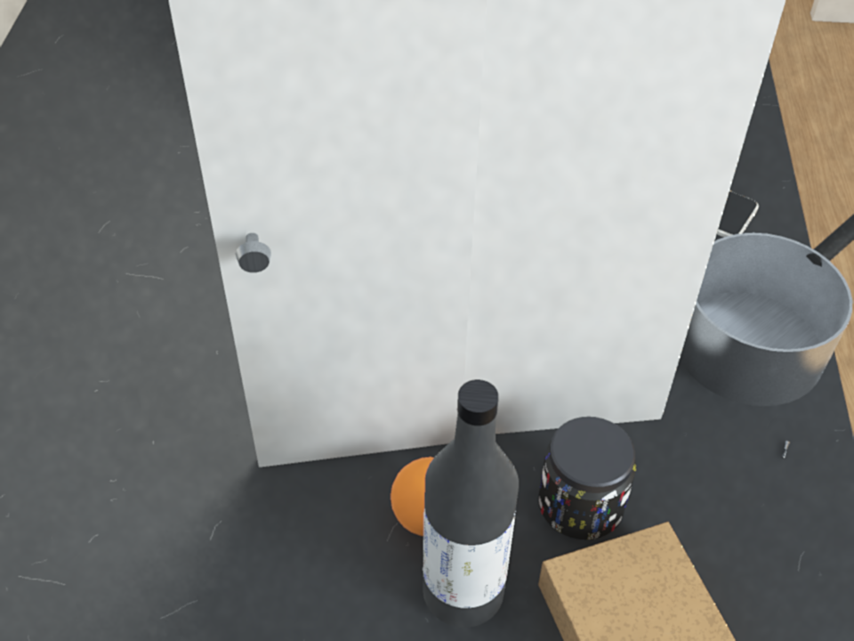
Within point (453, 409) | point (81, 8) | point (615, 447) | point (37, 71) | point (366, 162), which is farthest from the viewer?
point (81, 8)

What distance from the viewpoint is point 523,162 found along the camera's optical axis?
849 mm

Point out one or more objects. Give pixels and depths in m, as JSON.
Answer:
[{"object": "pot", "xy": [768, 312], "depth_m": 1.238}, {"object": "jar", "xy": [587, 477], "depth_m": 0.979}]

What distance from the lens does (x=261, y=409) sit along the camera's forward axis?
1.023 meters

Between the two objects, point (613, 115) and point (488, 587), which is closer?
point (613, 115)

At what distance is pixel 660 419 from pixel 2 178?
87.5 centimetres

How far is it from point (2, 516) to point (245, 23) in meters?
0.599

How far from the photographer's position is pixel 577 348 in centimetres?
103.6

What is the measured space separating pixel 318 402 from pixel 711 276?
1.599ft

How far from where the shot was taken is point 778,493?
3.556 ft

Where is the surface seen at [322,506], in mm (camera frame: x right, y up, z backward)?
(-104, -184, -1069)

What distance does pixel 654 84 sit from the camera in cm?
80.6

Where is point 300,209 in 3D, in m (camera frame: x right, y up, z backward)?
(-0.099, 0.086, -0.840)

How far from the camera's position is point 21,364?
46.54 inches

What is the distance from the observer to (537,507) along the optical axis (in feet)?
3.513

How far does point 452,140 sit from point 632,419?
0.451m

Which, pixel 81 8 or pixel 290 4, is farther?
pixel 81 8

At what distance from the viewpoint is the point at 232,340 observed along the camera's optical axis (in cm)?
120.8
